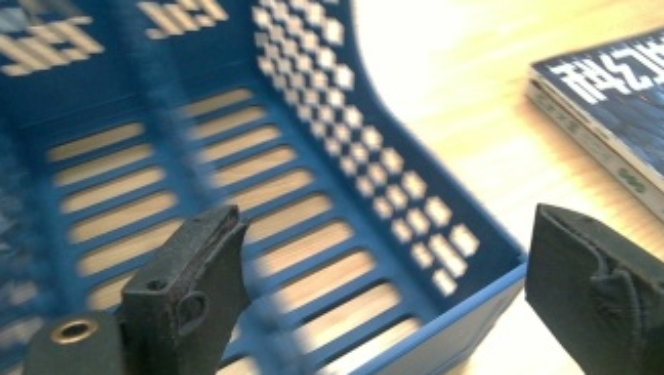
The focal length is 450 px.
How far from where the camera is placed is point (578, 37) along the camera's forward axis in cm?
40.9

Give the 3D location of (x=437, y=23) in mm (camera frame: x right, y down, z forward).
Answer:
(98, -152, 419)

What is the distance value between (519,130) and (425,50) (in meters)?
0.12

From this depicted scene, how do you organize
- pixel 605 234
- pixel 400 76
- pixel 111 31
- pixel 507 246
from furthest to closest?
pixel 400 76
pixel 111 31
pixel 507 246
pixel 605 234

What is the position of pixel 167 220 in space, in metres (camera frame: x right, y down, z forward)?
(-0.097, 0.019, 0.262)

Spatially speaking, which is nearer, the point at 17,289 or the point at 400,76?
the point at 17,289

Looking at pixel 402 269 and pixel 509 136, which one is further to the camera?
pixel 509 136

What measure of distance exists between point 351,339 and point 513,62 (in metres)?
0.28

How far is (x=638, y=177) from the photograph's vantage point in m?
0.28

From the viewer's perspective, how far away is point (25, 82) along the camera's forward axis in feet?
0.88

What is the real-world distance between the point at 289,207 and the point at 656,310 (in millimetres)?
220

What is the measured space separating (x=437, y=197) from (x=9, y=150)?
238mm

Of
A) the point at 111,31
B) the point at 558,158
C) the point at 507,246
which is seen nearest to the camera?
the point at 507,246

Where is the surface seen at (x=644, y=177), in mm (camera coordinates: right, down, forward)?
(195, -6, 272)

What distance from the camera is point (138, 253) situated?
247mm

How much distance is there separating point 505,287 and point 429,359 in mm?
39

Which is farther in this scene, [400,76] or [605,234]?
[400,76]

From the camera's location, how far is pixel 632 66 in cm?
32.6

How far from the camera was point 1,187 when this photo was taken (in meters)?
0.21

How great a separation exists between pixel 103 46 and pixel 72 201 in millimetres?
96

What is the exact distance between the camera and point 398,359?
129 millimetres

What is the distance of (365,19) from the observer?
42.0cm

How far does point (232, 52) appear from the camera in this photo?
324mm
